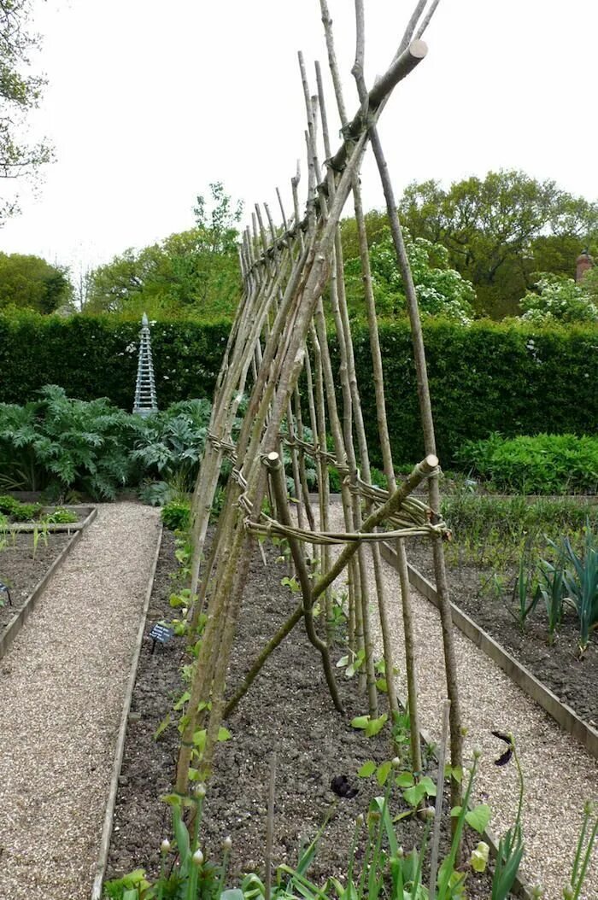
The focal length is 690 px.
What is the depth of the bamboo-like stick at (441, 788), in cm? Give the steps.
Edge pixels: (447, 699), (431, 899)
Real span ~ 33.8 cm
Apparent span = sqrt((447 - 431)**2 + (899 - 699)**2) = 201 px
Distance from the camera = focal length * real span / apparent span = 690 * 33.8 / 201 = 116.0 cm
